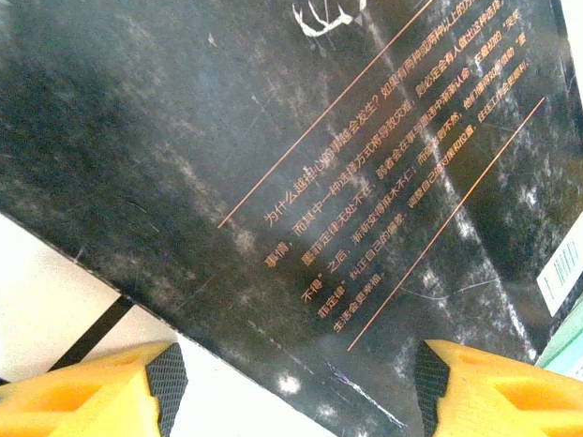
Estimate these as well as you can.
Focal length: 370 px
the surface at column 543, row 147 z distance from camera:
13.9 cm
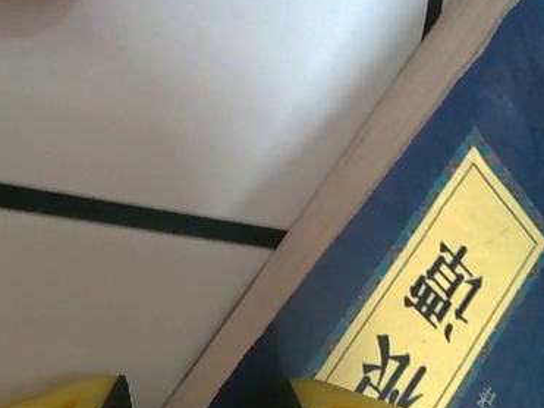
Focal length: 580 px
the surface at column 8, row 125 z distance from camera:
8.0 cm
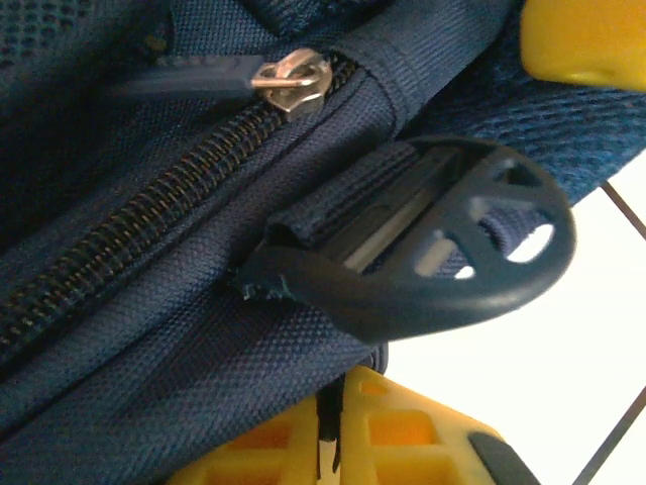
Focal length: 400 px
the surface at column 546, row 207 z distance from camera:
4.9 cm
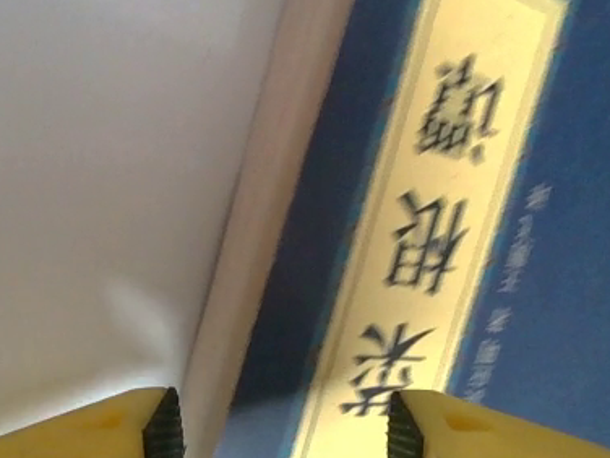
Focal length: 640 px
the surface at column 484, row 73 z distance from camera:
10.4 cm
